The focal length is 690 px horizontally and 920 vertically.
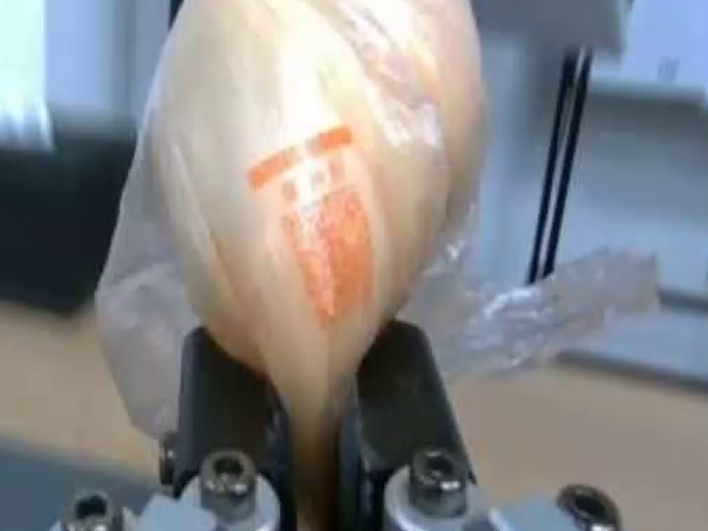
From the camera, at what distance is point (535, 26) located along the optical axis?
1.640 m

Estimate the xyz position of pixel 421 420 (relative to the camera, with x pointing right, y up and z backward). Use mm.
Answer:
(10, -18, -107)

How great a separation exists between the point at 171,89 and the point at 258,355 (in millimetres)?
38

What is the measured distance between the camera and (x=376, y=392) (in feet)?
0.362

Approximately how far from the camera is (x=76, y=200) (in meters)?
0.458

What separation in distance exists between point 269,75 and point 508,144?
272.2 cm

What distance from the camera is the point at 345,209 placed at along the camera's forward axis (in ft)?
0.358

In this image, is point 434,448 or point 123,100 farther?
point 123,100

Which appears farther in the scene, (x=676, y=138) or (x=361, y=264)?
(x=676, y=138)

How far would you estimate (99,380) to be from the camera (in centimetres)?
40.3

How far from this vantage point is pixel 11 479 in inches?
12.13

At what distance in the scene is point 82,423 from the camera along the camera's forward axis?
0.360 metres

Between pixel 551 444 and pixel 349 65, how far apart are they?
0.372m

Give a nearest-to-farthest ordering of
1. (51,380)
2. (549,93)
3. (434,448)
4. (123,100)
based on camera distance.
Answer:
(434,448) → (51,380) → (123,100) → (549,93)

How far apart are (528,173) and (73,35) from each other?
2.336m

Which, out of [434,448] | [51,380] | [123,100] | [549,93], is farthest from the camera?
[549,93]

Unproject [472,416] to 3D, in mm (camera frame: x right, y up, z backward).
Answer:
(73, -72, -457)

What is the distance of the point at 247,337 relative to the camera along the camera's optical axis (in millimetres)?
111

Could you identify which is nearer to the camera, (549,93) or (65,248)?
(65,248)

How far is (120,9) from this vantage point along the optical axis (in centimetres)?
69.2

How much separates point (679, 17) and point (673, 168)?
1.426ft

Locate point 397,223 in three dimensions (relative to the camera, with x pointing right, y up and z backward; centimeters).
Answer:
(0.6, 0.5, -11.5)
